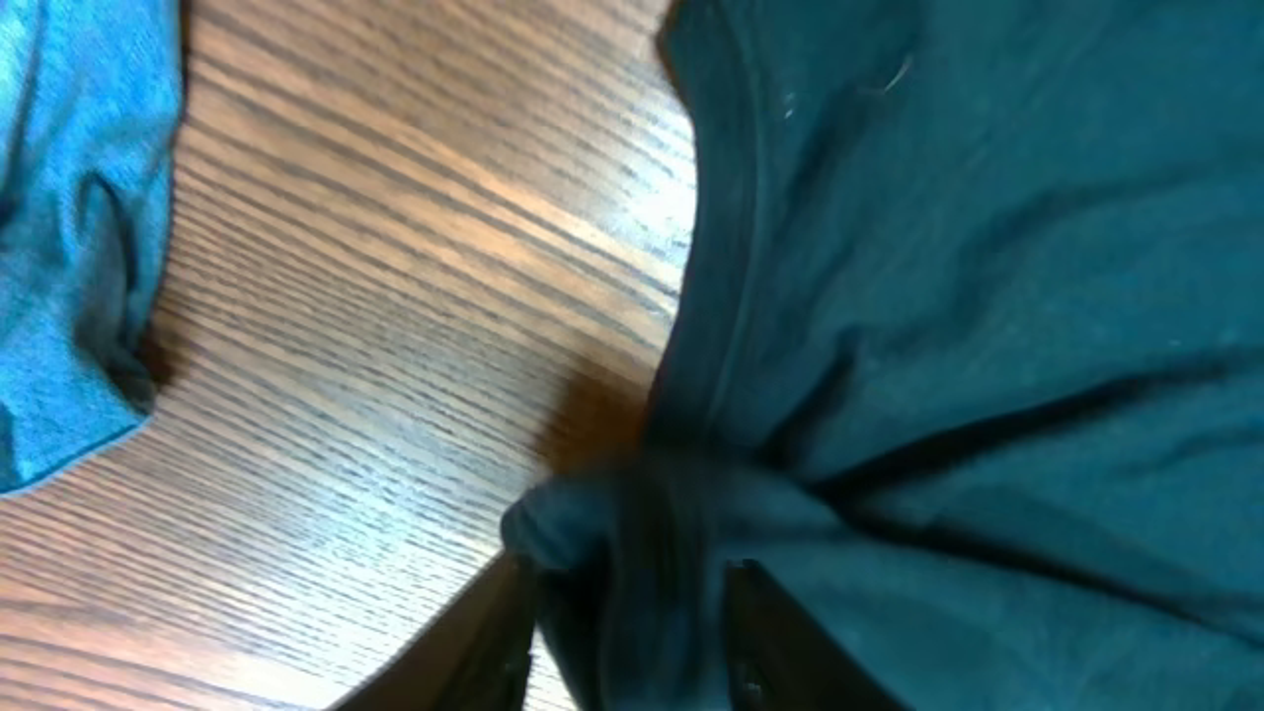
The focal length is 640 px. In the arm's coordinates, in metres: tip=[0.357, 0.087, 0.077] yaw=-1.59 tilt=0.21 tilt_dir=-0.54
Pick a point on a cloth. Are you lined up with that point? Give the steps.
Cloth: at (89, 50)
Where the gripper would land: (598, 394)
Gap right in the image ~ -0.104 m
Gap up in the image ~ 0.082 m
Image right, in the arm's axes = (cos(yaw), sin(yaw)) = (cos(-1.59), sin(-1.59)) = (-0.019, -1.000)
Image up, in the arm's axes = (-sin(yaw), cos(yaw)) = (1.000, -0.019)
Move = gap right * image right + gap up * image up = -0.104 * (-0.019, -1.000) + 0.082 * (1.000, -0.019) = (0.084, 0.102) m
Target = tip + move = (0.357, 0.087) + (0.084, 0.102) = (0.441, 0.189) m
Distance to move = sqrt(0.084**2 + 0.102**2) = 0.132 m
Lined up (within 0.02 m)? 0.132 >= 0.02, so no
